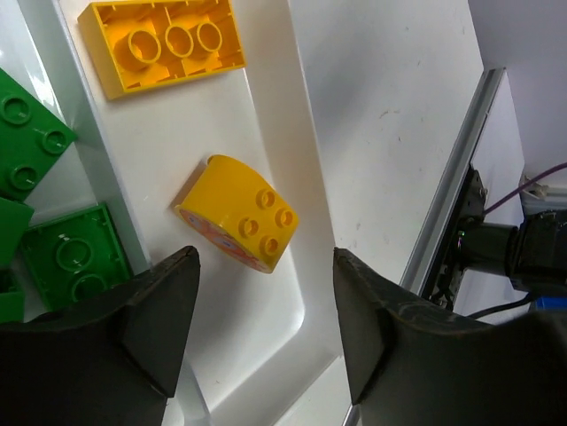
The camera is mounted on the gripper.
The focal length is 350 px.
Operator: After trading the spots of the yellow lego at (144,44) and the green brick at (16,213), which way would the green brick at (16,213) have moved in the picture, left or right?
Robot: right
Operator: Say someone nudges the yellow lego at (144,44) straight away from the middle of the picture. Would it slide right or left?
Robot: left
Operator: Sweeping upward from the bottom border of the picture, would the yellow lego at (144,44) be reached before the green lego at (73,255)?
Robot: no
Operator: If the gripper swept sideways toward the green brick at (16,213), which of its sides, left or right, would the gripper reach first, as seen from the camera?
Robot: right
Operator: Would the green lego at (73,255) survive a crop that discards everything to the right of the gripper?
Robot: yes
